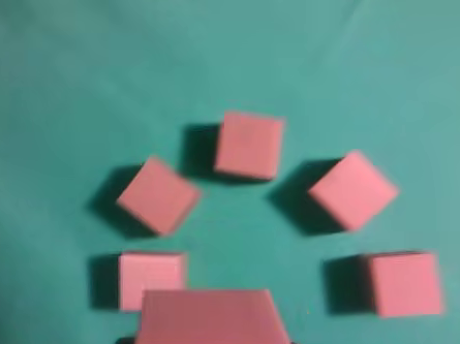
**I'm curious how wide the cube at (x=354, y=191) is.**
Roughly 1.2 inches

